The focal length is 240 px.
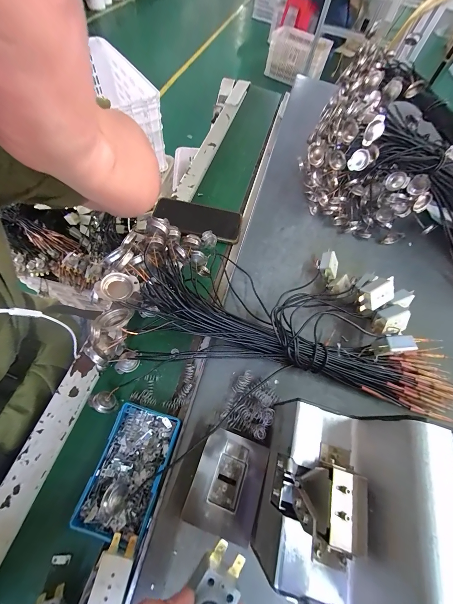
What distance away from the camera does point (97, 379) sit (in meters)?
0.311

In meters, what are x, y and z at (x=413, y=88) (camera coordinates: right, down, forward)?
(0.336, -0.385, 0.420)

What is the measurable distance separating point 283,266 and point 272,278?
3.3 centimetres

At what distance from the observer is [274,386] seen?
309mm

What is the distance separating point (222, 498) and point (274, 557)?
6.6 centimetres

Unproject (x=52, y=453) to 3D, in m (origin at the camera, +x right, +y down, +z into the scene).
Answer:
(-0.195, 0.169, 0.274)

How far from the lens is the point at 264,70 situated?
75.48 inches

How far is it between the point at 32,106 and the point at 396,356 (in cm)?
38.9

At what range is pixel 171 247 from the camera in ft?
1.026

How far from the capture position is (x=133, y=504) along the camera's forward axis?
253 mm

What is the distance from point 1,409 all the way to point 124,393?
134 millimetres

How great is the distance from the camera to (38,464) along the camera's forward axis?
268 mm

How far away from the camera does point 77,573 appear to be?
0.235m

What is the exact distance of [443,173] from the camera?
0.378 m

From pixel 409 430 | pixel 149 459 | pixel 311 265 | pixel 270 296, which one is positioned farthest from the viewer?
pixel 311 265

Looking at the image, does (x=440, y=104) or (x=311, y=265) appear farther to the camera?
(x=440, y=104)

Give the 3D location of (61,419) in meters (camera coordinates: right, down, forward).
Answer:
(-0.197, 0.140, 0.289)

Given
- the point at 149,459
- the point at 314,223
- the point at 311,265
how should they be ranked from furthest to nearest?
the point at 314,223 → the point at 311,265 → the point at 149,459

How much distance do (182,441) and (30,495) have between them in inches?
6.49

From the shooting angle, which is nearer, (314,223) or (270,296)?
(270,296)

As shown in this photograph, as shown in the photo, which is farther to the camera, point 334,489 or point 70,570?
point 70,570

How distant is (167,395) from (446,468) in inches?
10.83

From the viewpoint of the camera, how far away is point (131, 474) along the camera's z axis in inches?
10.58
